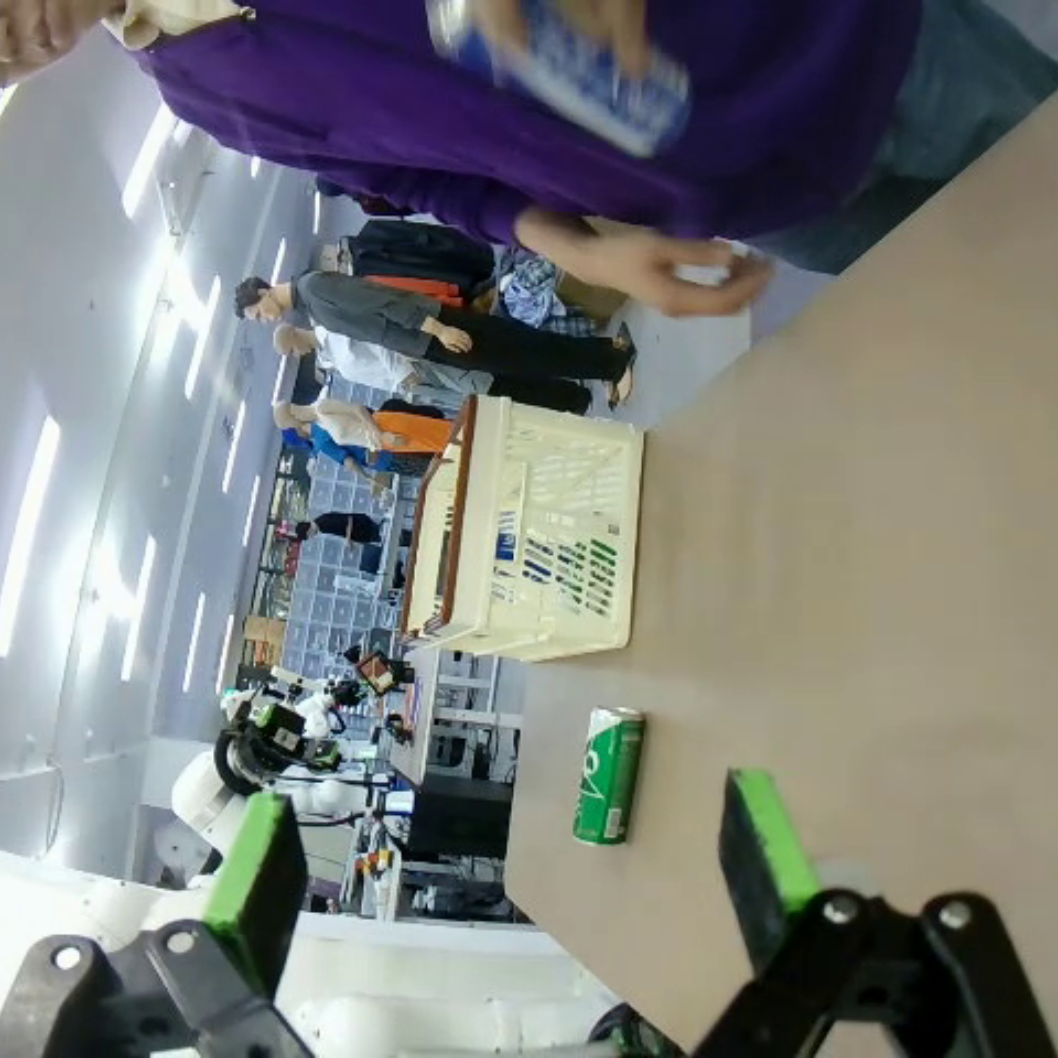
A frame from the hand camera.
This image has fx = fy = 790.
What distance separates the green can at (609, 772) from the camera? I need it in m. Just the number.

0.735

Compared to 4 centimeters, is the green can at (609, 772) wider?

yes

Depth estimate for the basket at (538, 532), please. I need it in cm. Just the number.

83.0

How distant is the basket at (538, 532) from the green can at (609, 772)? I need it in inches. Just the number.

10.2

